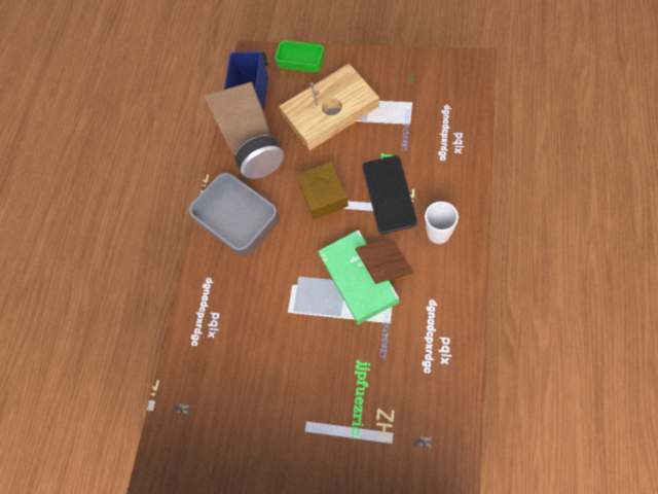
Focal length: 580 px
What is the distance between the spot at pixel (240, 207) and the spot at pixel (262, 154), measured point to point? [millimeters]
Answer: 109
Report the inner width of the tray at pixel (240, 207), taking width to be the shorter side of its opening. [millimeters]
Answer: 97
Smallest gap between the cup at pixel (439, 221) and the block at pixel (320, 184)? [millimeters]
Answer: 142
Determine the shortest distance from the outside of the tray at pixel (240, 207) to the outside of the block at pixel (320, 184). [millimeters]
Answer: 55
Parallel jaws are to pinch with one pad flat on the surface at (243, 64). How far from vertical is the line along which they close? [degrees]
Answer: 90
